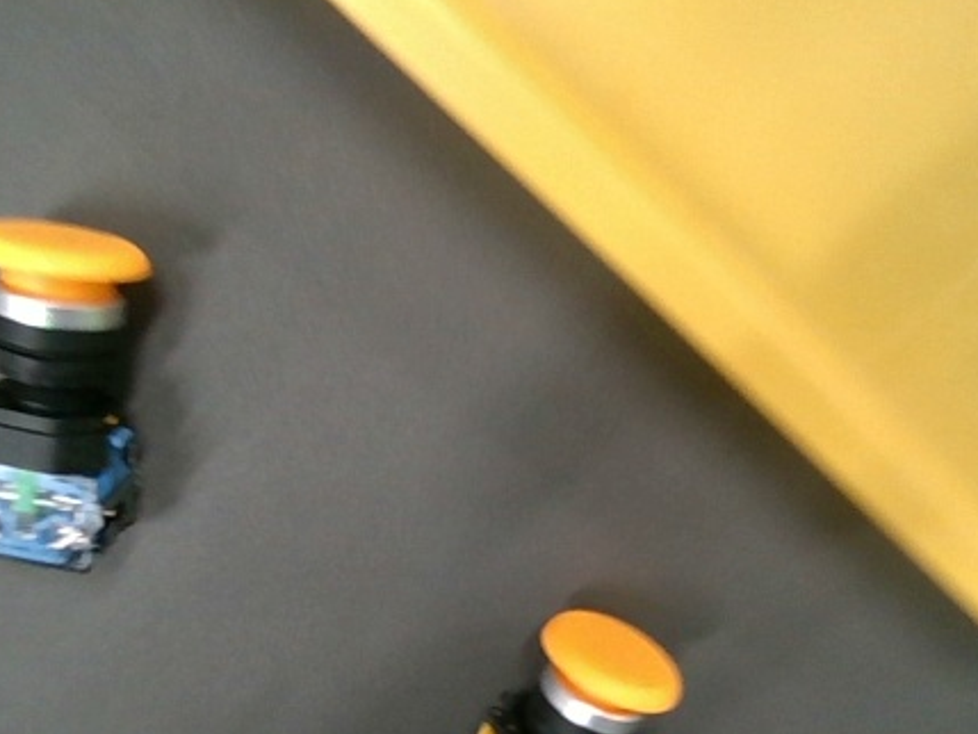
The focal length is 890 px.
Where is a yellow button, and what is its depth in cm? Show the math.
Position in the image: (607, 662)
Edges: (542, 629), (681, 699)
Apparent size = sqrt((681 - 542)^2 + (699 - 629)^2) = 156 px
Real size: about 4.0 cm
Distance from the camera = focal length * real size / apparent size = 890 * 4.0 / 156 = 22.8 cm
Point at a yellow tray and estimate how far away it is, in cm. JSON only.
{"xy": [874, 162], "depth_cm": 21.6}
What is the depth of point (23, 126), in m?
0.21
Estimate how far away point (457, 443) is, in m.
0.24
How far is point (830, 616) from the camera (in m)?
0.26
